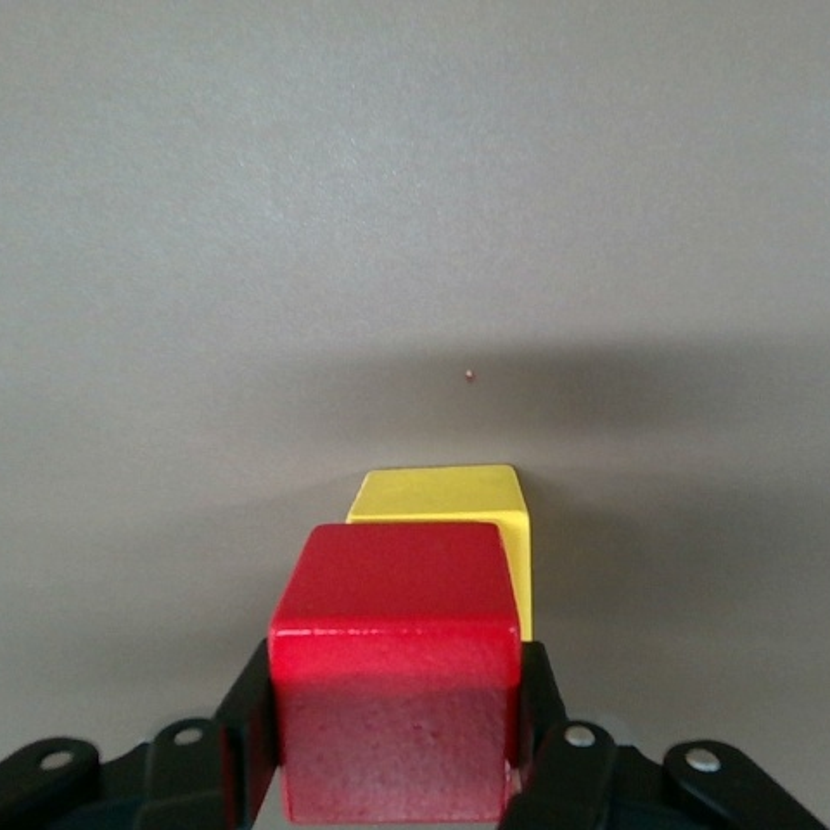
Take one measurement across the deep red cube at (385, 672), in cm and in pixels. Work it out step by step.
Physical span ≈ 5.0 cm
Edges: (270, 674), (521, 670)
Span in pixels = √((521 - 270)² + (674 - 670)²) = 251 px
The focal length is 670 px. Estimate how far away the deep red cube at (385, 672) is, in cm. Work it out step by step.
Distance from the camera = focal length · physical span / span in pixels = 670 · 5.0 / 251 = 13.3 cm
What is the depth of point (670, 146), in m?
0.20
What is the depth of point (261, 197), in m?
0.21
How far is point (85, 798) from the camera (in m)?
0.10
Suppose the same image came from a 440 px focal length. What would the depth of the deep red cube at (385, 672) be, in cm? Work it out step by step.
Distance from the camera = focal length · physical span / span in pixels = 440 · 5.0 / 251 = 8.8 cm
